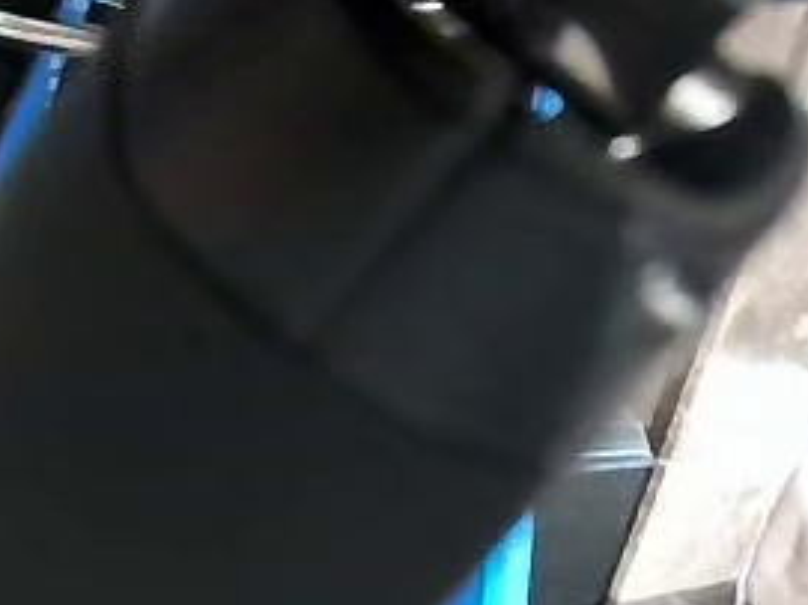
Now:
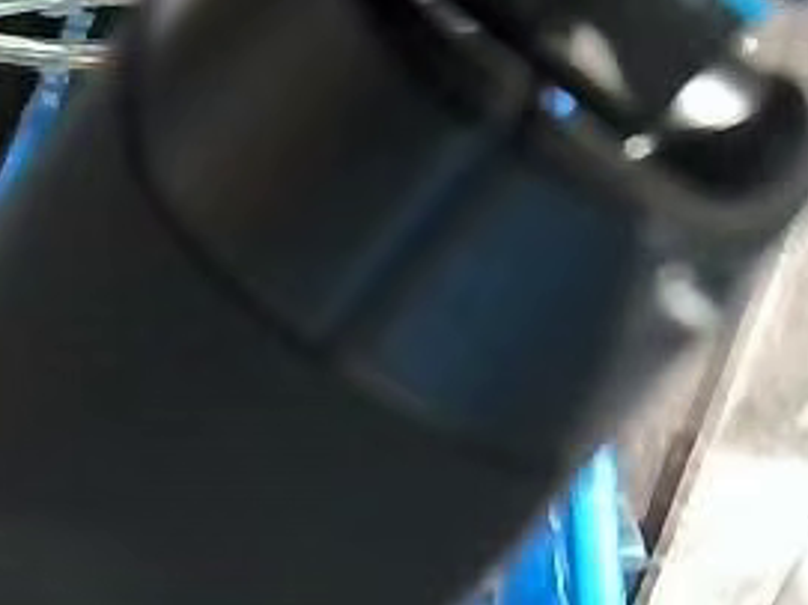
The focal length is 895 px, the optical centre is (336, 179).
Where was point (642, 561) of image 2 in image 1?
[647, 462]
